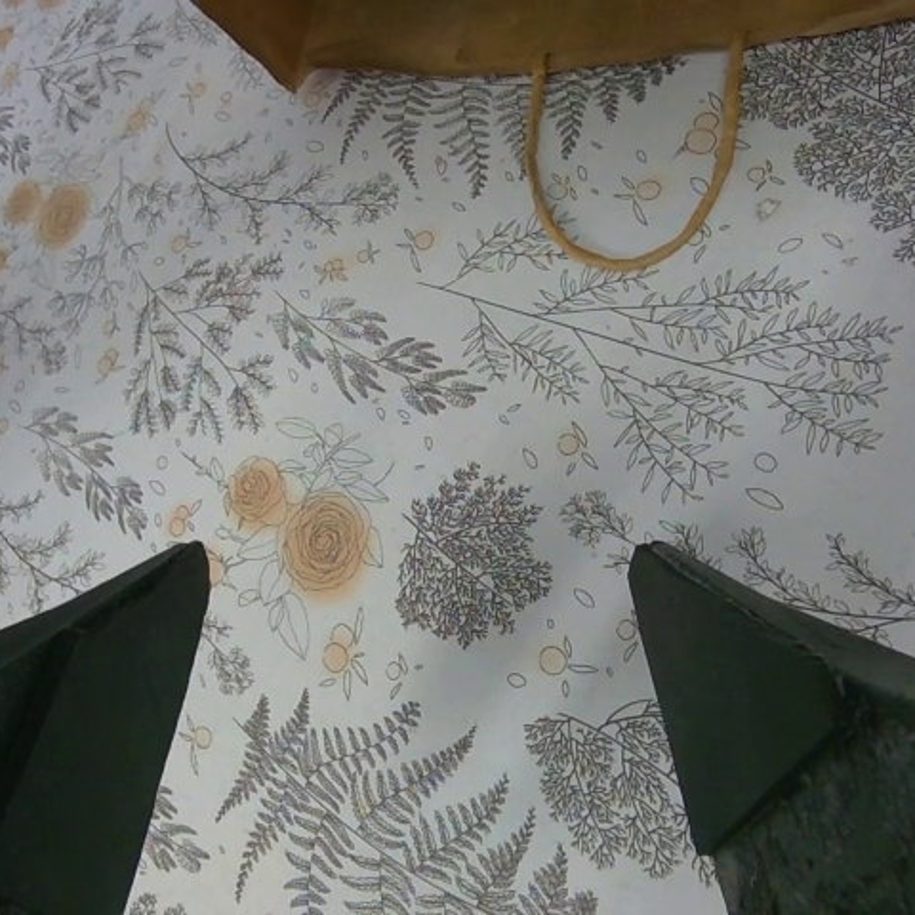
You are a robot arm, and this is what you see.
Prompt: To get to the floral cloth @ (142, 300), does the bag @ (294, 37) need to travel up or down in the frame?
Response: down

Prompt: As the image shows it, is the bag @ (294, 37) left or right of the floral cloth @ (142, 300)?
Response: right

